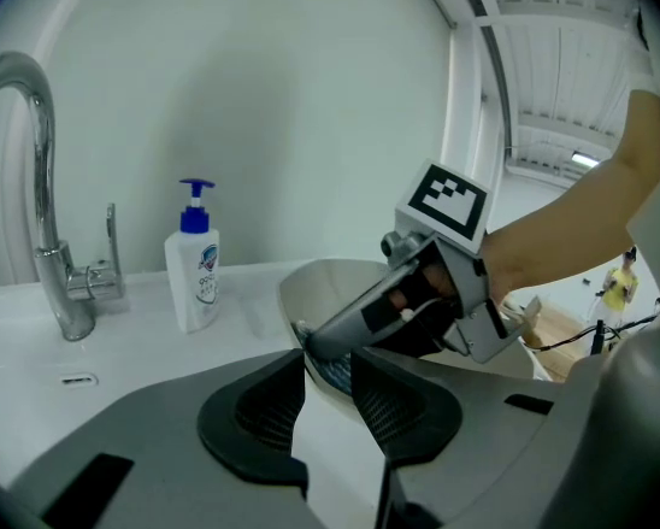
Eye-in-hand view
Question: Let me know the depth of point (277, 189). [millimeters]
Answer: Looks like 402 mm.

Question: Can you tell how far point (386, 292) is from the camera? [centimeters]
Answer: It's 12.2 cm away.

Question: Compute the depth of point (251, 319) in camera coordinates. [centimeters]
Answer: Maybe 24.0 cm.

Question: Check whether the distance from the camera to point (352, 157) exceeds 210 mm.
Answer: yep

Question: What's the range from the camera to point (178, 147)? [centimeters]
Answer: Somewhere near 23.8 cm.

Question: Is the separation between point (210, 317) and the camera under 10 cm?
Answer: nope

